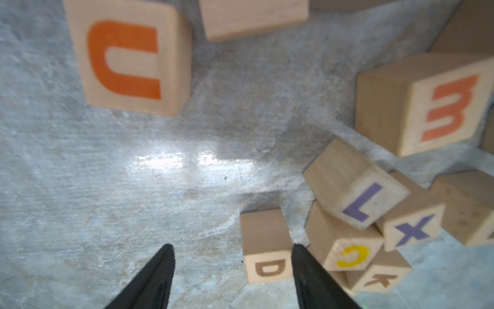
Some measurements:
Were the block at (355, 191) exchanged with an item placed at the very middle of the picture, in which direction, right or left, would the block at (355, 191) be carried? left
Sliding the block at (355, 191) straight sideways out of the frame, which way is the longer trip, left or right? left
